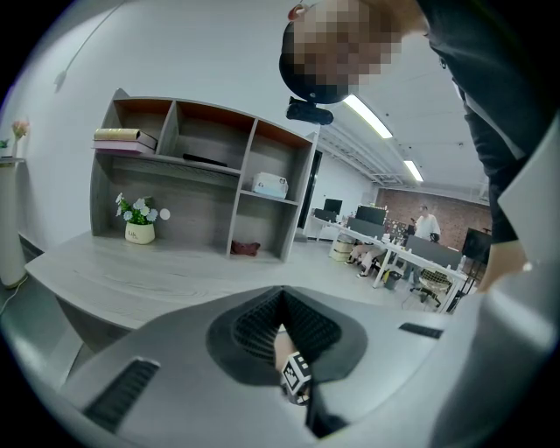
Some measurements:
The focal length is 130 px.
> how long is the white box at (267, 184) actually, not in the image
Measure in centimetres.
13.8
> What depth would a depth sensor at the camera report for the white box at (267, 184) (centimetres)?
50.0
